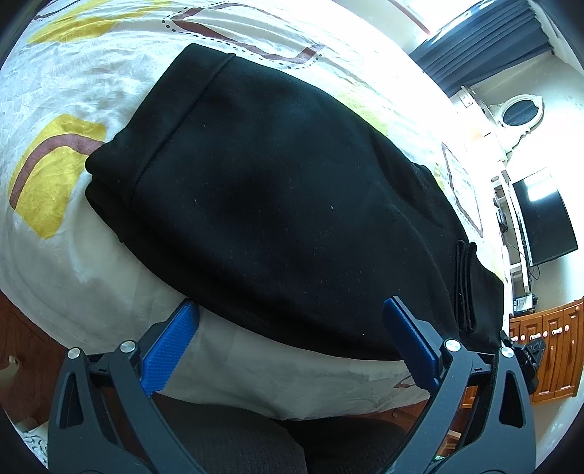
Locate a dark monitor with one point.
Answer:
(544, 218)

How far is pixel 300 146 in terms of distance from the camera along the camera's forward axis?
146 millimetres

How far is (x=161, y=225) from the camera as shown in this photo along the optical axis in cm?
9.3

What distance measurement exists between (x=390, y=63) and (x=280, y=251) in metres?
0.765

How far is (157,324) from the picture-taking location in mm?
78

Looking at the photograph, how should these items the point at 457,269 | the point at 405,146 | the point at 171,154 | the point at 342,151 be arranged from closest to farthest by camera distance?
the point at 171,154
the point at 342,151
the point at 457,269
the point at 405,146

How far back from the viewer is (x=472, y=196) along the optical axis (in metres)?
0.460

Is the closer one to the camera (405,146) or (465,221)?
(405,146)

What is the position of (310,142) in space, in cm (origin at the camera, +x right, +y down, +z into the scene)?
(1.3, -6.7, 15.1)

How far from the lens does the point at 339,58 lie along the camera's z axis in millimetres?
310

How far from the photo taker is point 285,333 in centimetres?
12.0

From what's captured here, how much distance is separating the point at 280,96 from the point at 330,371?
0.208 m

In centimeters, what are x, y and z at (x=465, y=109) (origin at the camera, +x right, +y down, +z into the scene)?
(221.0, -162.1, 187.8)

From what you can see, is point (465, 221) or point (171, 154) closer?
point (171, 154)

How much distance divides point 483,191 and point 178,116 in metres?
0.954

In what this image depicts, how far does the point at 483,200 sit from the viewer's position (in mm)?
556

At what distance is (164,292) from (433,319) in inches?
8.89

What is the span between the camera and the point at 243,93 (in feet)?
0.441
